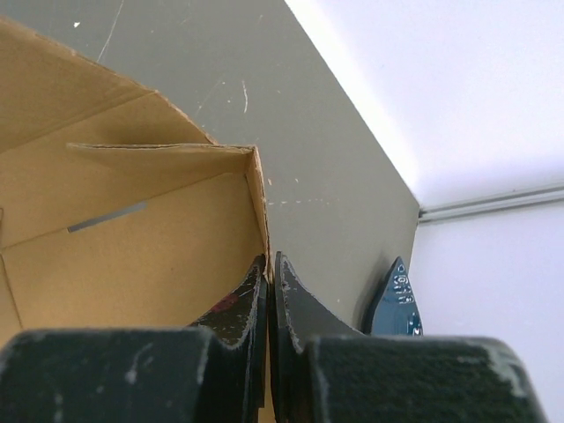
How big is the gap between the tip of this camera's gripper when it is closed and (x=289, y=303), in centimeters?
5.7

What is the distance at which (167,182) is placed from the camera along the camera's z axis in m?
0.189

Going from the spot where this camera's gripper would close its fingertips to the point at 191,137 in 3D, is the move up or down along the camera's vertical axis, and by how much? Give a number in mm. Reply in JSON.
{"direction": "up", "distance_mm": 63}

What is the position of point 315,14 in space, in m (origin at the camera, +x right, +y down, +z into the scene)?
(0.053, -0.309, 0.530)

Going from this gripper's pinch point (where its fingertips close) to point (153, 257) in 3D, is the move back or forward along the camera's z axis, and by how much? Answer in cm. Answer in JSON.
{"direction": "forward", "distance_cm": 4.7}

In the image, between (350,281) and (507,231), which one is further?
(507,231)

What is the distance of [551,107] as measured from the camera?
523mm

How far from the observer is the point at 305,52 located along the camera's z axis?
520 mm

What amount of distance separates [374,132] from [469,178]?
0.216 m

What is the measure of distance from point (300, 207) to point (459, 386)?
41.8 cm

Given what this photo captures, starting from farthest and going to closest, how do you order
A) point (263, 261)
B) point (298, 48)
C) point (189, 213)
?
point (298, 48)
point (189, 213)
point (263, 261)

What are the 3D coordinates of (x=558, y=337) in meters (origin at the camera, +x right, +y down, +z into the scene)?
(0.391, 0.173, 0.483)

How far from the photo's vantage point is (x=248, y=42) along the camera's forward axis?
0.431 metres

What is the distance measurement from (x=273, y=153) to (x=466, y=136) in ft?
1.276

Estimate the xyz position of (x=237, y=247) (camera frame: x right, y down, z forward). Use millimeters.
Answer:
(-24, 17, 185)

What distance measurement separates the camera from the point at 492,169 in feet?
2.110

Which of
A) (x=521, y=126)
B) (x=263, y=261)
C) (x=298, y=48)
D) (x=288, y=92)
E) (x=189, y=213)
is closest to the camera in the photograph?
(x=263, y=261)

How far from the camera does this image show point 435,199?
0.750 m

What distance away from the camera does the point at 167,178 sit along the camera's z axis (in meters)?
0.186

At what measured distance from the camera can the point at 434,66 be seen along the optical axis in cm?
53.5

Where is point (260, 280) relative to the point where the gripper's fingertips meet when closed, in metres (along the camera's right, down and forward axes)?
(-0.003, 0.001, -0.037)

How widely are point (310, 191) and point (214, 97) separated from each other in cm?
17.6

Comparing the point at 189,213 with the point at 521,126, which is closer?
the point at 189,213

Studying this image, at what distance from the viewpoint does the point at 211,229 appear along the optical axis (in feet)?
0.622

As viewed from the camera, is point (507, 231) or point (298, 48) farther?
point (507, 231)

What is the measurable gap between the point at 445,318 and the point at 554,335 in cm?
15.3

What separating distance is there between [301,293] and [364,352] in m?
0.069
